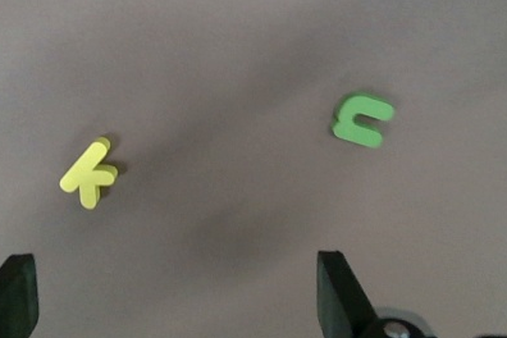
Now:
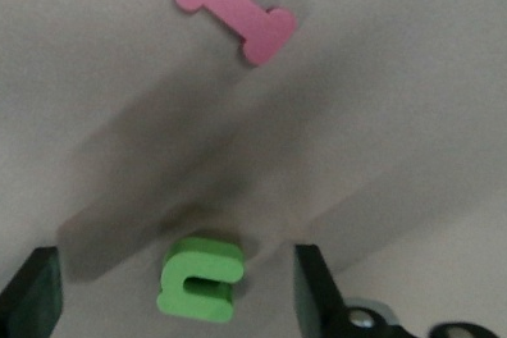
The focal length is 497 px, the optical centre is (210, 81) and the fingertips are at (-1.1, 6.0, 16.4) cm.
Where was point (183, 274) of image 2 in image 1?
[353, 111]
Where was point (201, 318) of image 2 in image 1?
[361, 143]
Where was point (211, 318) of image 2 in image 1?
[367, 144]
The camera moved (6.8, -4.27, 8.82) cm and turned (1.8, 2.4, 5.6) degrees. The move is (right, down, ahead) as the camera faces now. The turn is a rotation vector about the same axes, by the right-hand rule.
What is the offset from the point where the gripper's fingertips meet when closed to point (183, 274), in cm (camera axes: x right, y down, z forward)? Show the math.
Same point in image 1: (353, 111)
Lens distortion: small
Corrected for the turn = (353, 111) rotated by (-1.8, -2.4, -5.6) degrees = (334, 113)
Shift in y = 113 - 274 = -161 px
Pixels from centre = 113 - 81 = 32 px
Depth = (focal length × move down - pixels from centre × move ahead) / shift = (497 × (-4.27) - 32 × 8.82) / (-161) = (-2122.19 - 282.24) / (-161) = -2404.43 / (-161) = 14.9 cm
Right of the camera = (x - centre x) × depth / focal length = (183 - 210) × 14.9 / 497 = -0.8 cm
Down from the camera = (y - centre y) × depth / focal length = (274 - 81) × 14.9 / 497 = 5.8 cm
Offset = (right, down, depth) - fingertips = (-0.8, 5.8, 14.9) - (-1.1, 6.0, 16.4) = (0.3, -0.2, -1.5) cm
Is that point where the fingertips would close? yes
